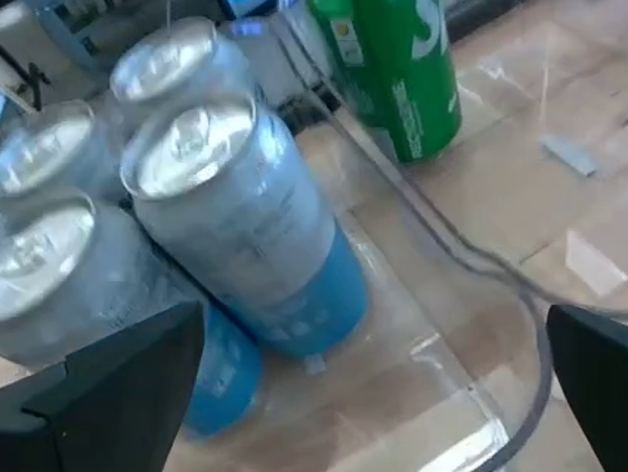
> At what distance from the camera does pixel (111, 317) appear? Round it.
About 17 cm
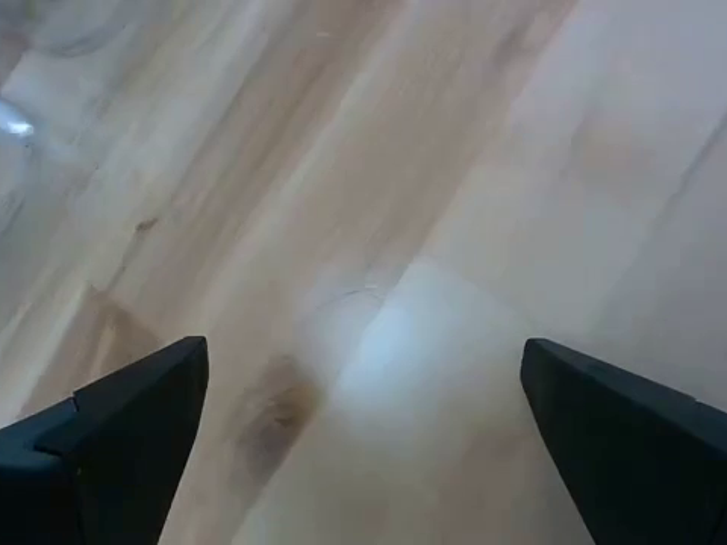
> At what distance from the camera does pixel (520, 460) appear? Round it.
About 11 cm
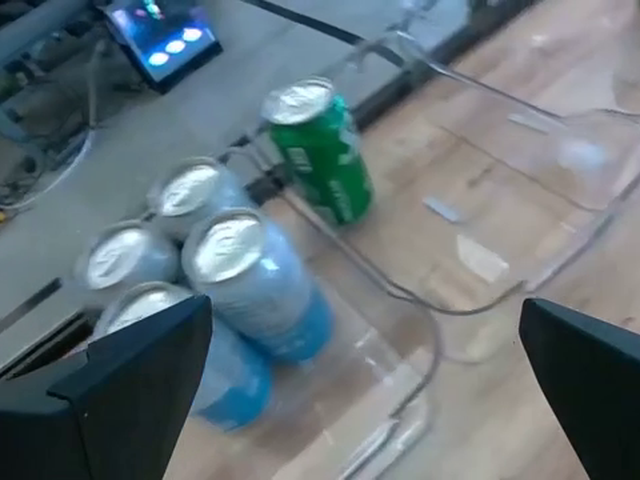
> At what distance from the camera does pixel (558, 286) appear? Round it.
About 31 cm
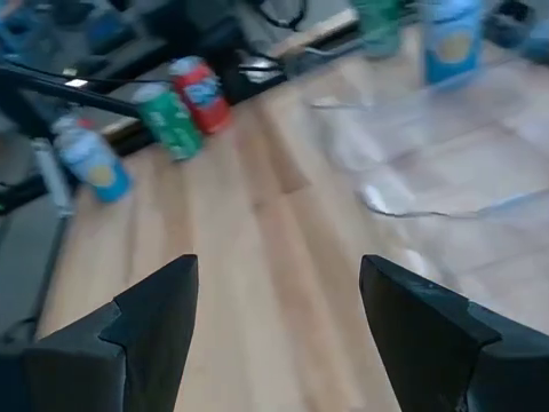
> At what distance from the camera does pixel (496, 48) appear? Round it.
About 54 cm
